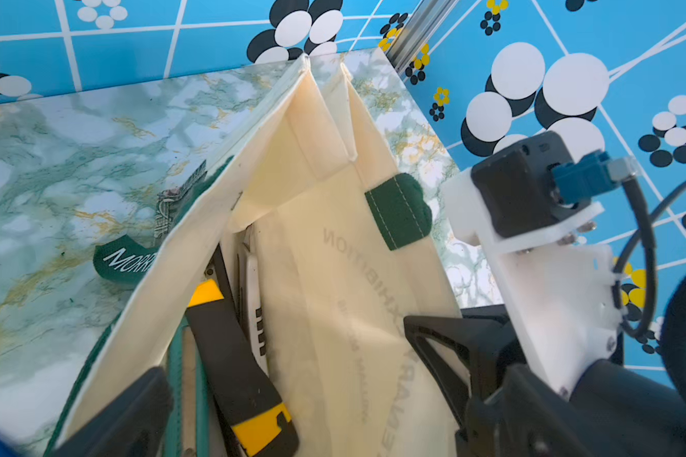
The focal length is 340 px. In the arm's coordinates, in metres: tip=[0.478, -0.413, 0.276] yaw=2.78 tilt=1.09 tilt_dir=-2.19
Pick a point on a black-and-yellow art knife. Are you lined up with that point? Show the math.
Black-and-yellow art knife: at (240, 381)
Where the gripper would land, going straight down: (202, 408)
Offset right in the image ≈ 0.026 m
Offset up in the image ≈ 0.017 m
Image right, in the arm's axes = (cos(yaw), sin(yaw)) = (cos(2.78), sin(2.78)) = (-0.935, 0.354)
Image up, in the arm's axes = (-sin(yaw), cos(yaw)) = (-0.354, -0.935)
Move = offset right × image right + offset up × image up = 0.026 × (-0.935, 0.354) + 0.017 × (-0.354, -0.935) = (-0.030, -0.007) m
Goal = tip + move = (0.478, -0.413) + (-0.030, -0.007) = (0.448, -0.420) m
Distance to move = √((-0.030)² + (-0.007)²) = 0.031 m
Lined up (within 0.02 m)? 0.031 ≥ 0.02, so no
